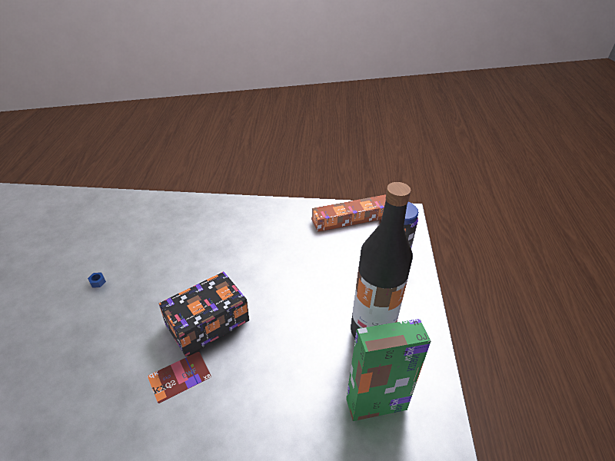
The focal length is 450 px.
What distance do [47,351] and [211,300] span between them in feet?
0.914

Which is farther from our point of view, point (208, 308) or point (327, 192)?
point (327, 192)

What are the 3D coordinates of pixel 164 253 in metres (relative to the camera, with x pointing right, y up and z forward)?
(-0.289, -0.046, 0.905)

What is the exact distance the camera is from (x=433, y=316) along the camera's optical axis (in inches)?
31.35

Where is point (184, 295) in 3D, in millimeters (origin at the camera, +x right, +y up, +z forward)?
(-206, -109, 747)

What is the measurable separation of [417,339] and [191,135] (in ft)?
8.291

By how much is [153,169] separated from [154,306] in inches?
74.09

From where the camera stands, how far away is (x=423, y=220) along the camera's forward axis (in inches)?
39.24

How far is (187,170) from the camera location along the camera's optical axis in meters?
2.515

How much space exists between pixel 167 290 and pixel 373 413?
430 millimetres

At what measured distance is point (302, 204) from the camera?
1.030m

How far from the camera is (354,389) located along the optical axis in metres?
0.612

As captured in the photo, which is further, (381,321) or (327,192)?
(327,192)

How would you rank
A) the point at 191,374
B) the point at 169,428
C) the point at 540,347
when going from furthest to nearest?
1. the point at 540,347
2. the point at 191,374
3. the point at 169,428

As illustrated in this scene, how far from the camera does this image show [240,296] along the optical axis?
0.746 m

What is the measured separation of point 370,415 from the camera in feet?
2.135

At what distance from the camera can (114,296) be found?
0.819 m
